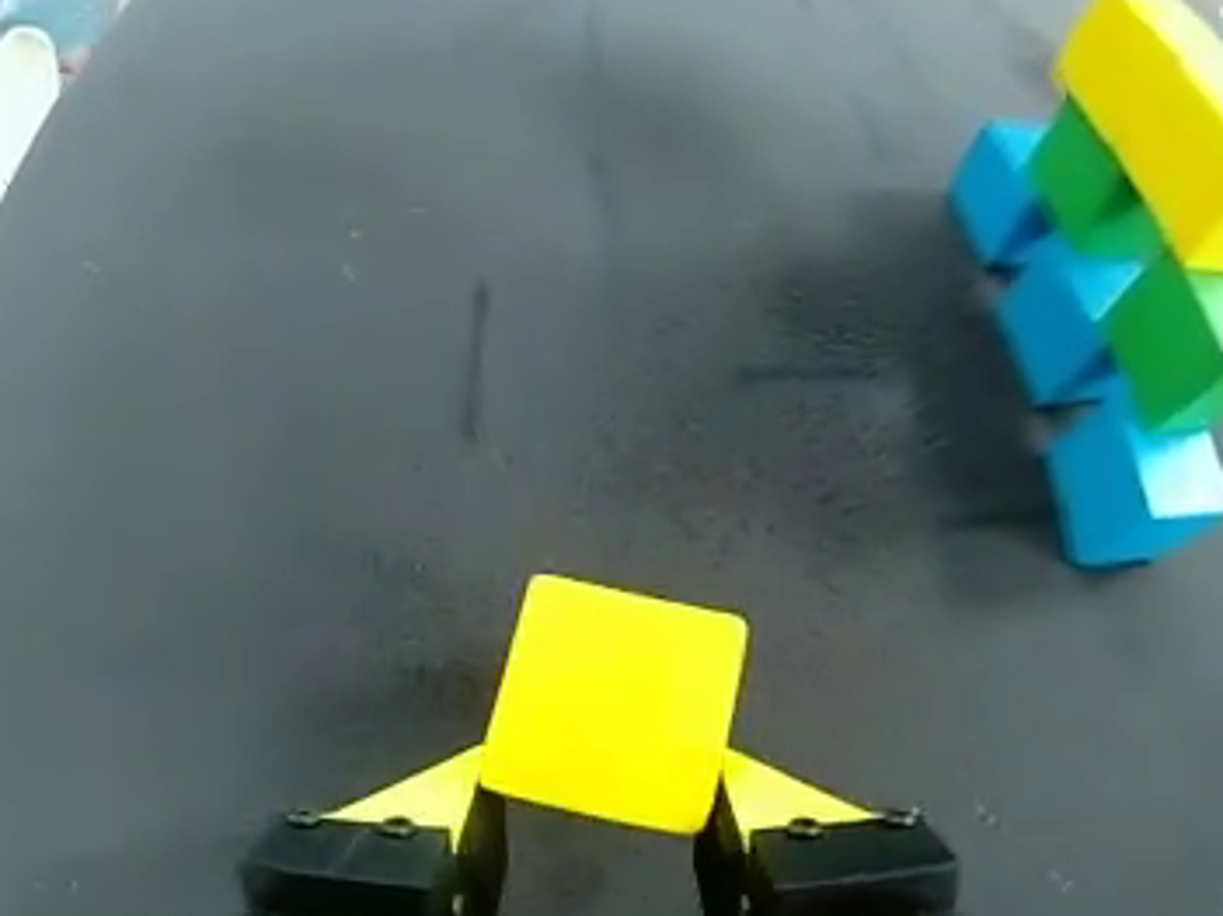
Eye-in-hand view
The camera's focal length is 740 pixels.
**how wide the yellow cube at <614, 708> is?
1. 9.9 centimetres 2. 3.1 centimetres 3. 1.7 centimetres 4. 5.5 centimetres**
2

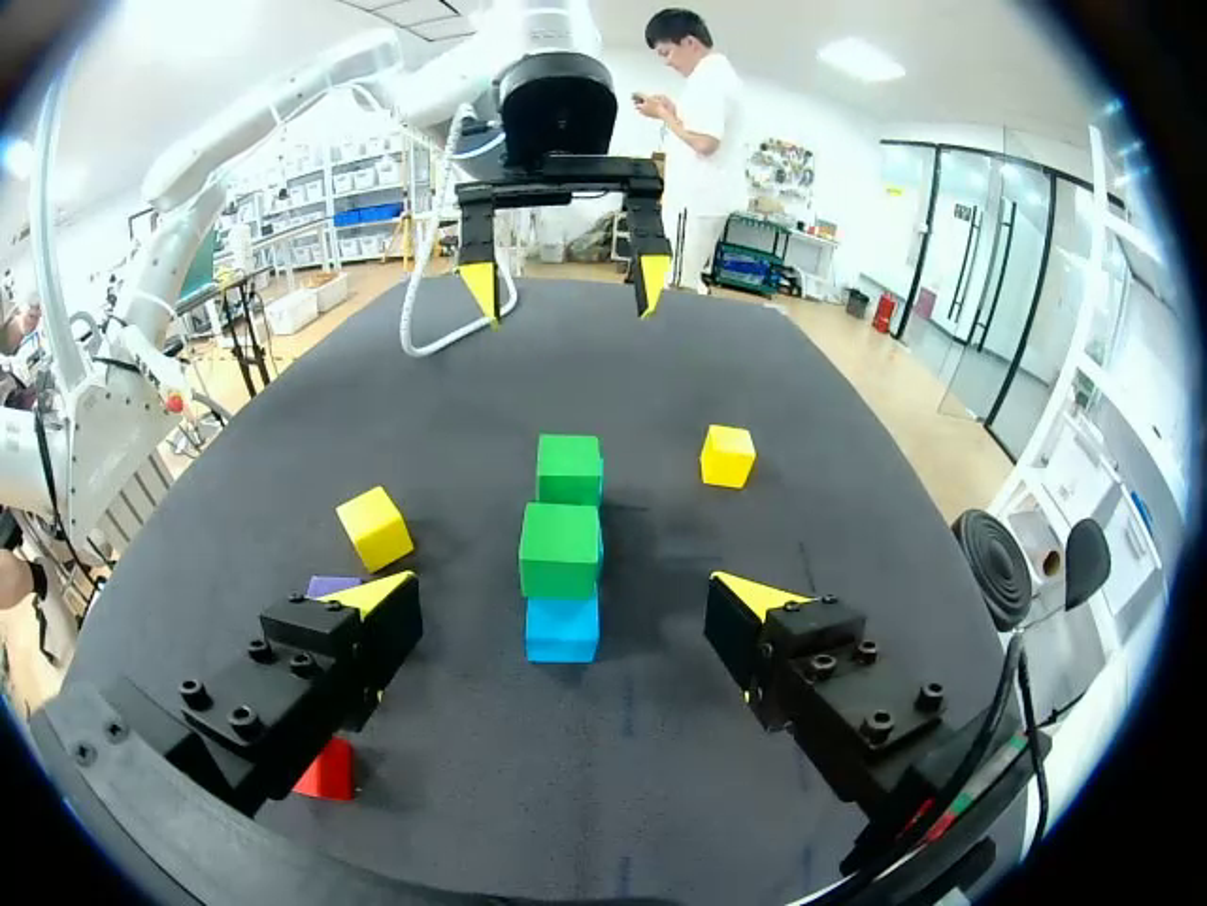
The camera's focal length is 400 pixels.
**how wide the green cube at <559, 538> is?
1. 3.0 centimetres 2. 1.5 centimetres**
1

